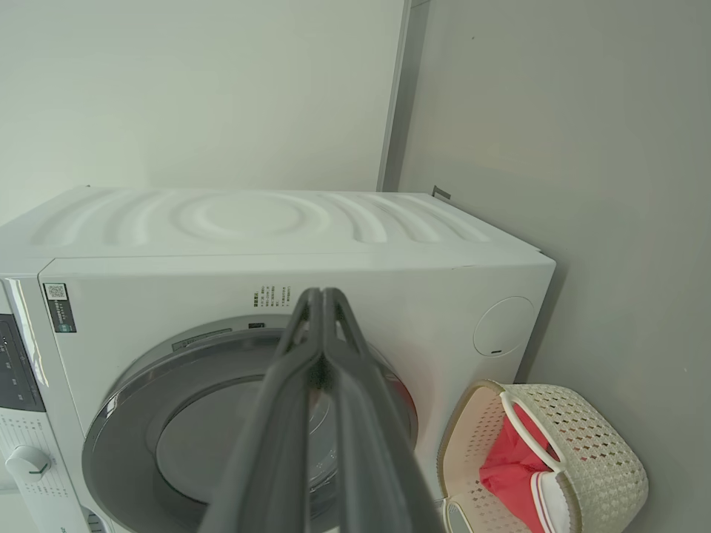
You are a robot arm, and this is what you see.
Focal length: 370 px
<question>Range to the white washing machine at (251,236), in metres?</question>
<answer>0.537 m or so.</answer>
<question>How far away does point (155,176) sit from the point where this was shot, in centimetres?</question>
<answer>I'd estimate 87.7 cm.</answer>
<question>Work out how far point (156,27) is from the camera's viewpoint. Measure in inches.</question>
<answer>Somewhere near 30.6 in.</answer>
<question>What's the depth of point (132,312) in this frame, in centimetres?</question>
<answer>Its depth is about 41.6 cm.</answer>
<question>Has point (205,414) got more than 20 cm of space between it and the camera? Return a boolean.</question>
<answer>True</answer>
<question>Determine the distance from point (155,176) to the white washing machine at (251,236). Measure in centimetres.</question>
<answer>I get 52.1 cm.</answer>
